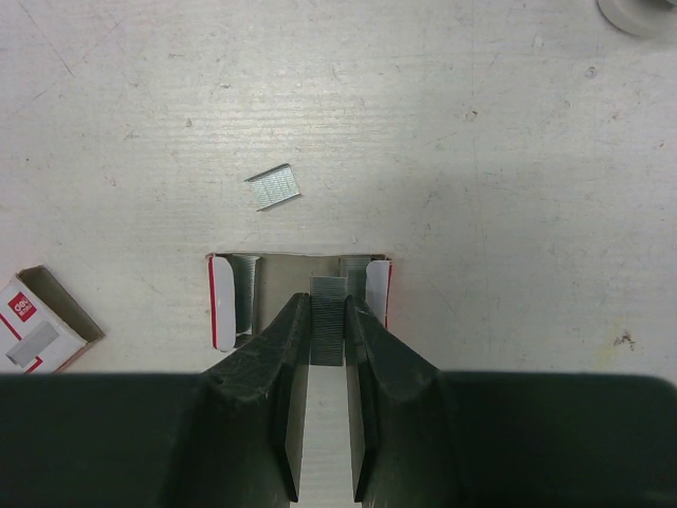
Out of the point at (487, 292) and the point at (81, 438), which one is the farther away?
[A] the point at (81, 438) [B] the point at (487, 292)
B

what's the gap in depth from the point at (431, 66) to the point at (132, 346)
[A] 4.3 centimeters [B] 9.3 centimeters [C] 2.9 centimeters [D] 6.3 centimeters
C

Please compute the straight-line distance between the point at (431, 66) and the point at (132, 346).
[A] 4.5 centimeters [B] 10.7 centimeters [C] 6.9 centimeters [D] 16.4 centimeters
D

Say the depth of the point at (413, 66).
[A] 14.8 centimeters [B] 25.4 centimeters
A

Find the distance between the point at (487, 292) and the point at (413, 66).
[A] 44.8 centimeters [B] 8.9 centimeters [C] 15.2 centimeters [D] 26.1 centimeters
B

What distance separates the point at (341, 376) from the camera?
[A] 9.1 centimeters [B] 4.8 centimeters [C] 17.1 centimeters [D] 2.6 centimeters
C

Does the point at (199, 123) sit beyond the 10 centimeters mark from the camera?
[A] No [B] Yes
B

